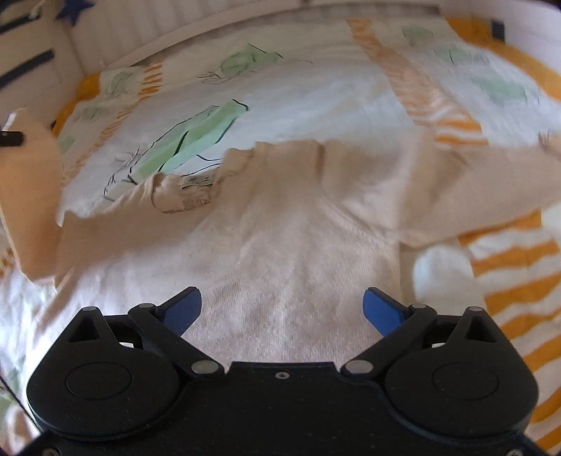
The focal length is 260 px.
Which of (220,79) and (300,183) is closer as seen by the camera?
(300,183)

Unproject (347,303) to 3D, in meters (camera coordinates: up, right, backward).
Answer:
(-0.048, 0.041, -0.162)

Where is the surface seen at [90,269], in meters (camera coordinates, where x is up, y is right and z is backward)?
(-0.048, -0.237, -0.255)

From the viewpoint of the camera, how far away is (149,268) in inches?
9.03

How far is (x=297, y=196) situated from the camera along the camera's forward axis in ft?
0.80

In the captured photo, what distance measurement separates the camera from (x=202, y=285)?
0.651ft

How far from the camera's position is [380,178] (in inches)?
9.34

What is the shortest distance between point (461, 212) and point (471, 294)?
76 mm

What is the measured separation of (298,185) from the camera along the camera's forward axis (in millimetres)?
253

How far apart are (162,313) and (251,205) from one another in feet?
0.54

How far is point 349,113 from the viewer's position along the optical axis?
35.3cm

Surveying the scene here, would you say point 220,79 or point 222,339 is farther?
point 220,79

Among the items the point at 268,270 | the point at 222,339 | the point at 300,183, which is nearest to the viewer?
the point at 222,339

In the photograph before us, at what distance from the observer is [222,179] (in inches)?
11.25

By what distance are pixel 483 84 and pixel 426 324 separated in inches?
24.07

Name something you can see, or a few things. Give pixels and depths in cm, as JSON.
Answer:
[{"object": "small printed label", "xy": [191, 191], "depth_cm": 30.3}, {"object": "bedspread", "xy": [316, 91], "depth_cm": 43.6}, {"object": "cream garment", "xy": [281, 246], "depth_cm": 20.8}]

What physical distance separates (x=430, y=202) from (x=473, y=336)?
148 mm

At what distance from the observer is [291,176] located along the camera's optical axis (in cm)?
26.3
